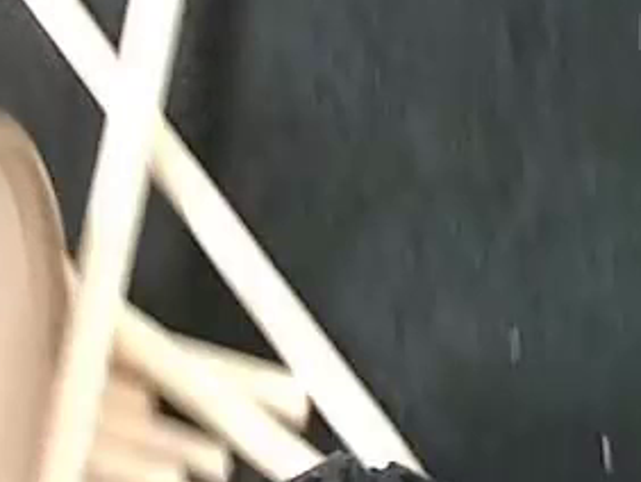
Operator: What's the depth to the loose chopsticks at x=176, y=180? Measure in millimeters.
Robot: 150
Operator: Is the spot at pixel x=144, y=219 less than 100 mm from the camera?
Robot: no
Operator: Tell me the distance from the viewpoint to the spot at pixel x=423, y=471. Measure in millimeters.
Robot: 136
Operator: Depth reading at the spot at pixel x=239, y=460? Measure in millimeters.
Robot: 145
Operator: how far away is the spot at pixel x=244, y=285 from the camera in this shot
Measure in millimeters.
Robot: 145
Operator: How far would I have to move to get from the loose chopsticks at x=176, y=180 to the spot at pixel x=239, y=460 in a straight line? Measure in millimeters.
Robot: 40
